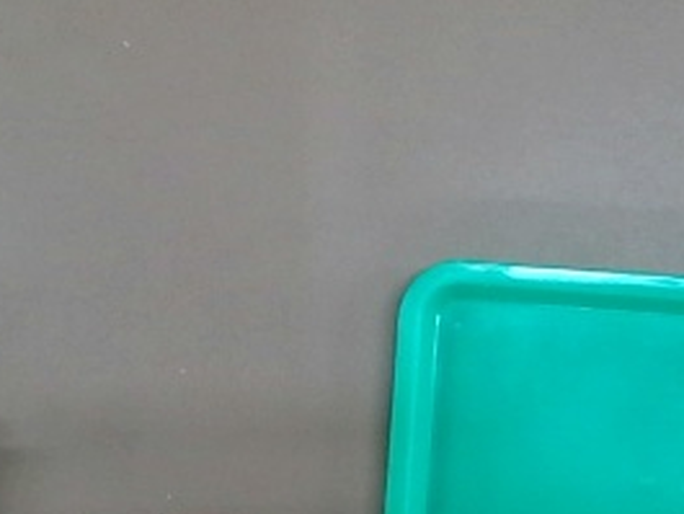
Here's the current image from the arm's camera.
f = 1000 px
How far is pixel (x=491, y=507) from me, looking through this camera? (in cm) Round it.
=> 63 cm
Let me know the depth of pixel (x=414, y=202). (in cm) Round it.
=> 65 cm
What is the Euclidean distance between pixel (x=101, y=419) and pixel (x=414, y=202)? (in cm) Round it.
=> 25 cm
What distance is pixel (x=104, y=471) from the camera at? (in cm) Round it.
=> 67 cm
